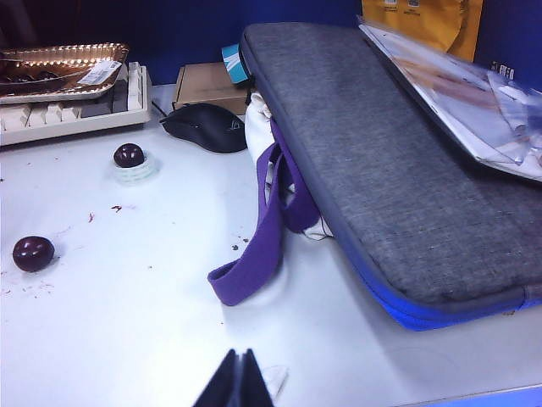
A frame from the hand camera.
fingertip plane to the mouse seen at (205, 127) (cm): 38
distance from camera to the cherry seen at (33, 253) (cm): 31
the cherry seen at (33, 253) offset from gripper (L/R) (cm): left 19
the grey sleeve seen at (381, 153) separation from fingertips (cm): 23
the mouse seen at (205, 127) L/R: left
